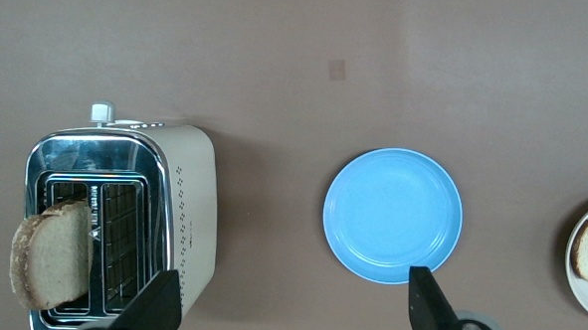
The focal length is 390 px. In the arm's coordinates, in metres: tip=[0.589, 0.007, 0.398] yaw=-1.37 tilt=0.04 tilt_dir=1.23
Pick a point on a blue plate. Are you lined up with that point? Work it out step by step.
Blue plate: pixel (392, 212)
Where the gripper would land: (324, 152)
Error right in the picture ≈ 0.099 m
Error up in the picture ≈ -0.091 m
Picture right, in the arm's axes = (cos(yaw), sin(yaw)) = (cos(-1.37), sin(-1.37)) = (0.199, -0.980)
Picture up, in the arm's axes = (-sin(yaw), cos(yaw)) = (0.980, 0.199)
Move = error right × picture right + error up × picture up = 0.099 × (0.199, -0.980) + (-0.091) × (0.980, 0.199) = (-0.069, -0.115) m
Target = tip + move = (0.589, 0.007) + (-0.069, -0.115) = (0.520, -0.108) m
Distance to move = √((-0.069)² + (-0.115)²) = 0.134 m
Lined up (within 0.02 m)? 0.134 ≥ 0.02, so no
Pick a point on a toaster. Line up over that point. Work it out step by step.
Toaster: pixel (144, 175)
Where the gripper would land: (324, 152)
Error right in the picture ≈ -0.179 m
Error up in the picture ≈ 0.003 m
Picture right, in the arm's axes = (cos(yaw), sin(yaw)) = (cos(-1.37), sin(-1.37)) = (0.199, -0.980)
Picture up, in the arm's axes = (-sin(yaw), cos(yaw)) = (0.980, 0.199)
Move = error right × picture right + error up × picture up = -0.179 × (0.199, -0.980) + 0.003 × (0.980, 0.199) = (-0.033, 0.176) m
Target = tip + move = (0.589, 0.007) + (-0.033, 0.176) = (0.556, 0.183) m
Distance to move = √((-0.033)² + 0.176²) = 0.179 m
Lined up before moving (within 0.02 m)? 0.179 ≥ 0.02, so no
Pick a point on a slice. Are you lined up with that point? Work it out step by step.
Slice: pixel (52, 247)
Where the gripper would land: (324, 152)
Error right in the picture ≈ -0.265 m
Error up in the picture ≈ -0.062 m
Picture right, in the arm's axes = (cos(yaw), sin(yaw)) = (cos(-1.37), sin(-1.37)) = (0.199, -0.980)
Picture up, in the arm's axes = (-sin(yaw), cos(yaw)) = (0.980, 0.199)
Move = error right × picture right + error up × picture up = -0.265 × (0.199, -0.980) + (-0.062) × (0.980, 0.199) = (-0.113, 0.247) m
Target = tip + move = (0.589, 0.007) + (-0.113, 0.247) = (0.476, 0.254) m
Distance to move = √((-0.113)² + 0.247²) = 0.272 m
Lined up (within 0.02 m)? 0.272 ≥ 0.02, so no
